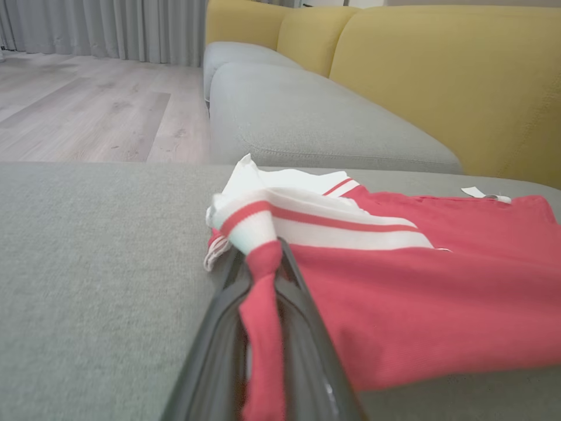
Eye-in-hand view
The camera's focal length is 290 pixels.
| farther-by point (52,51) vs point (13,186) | 8.3 feet |
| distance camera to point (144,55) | 9.9 feet |
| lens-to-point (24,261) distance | 0.6 feet |
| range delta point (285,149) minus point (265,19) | -5.9 feet |
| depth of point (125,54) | 9.8 feet |
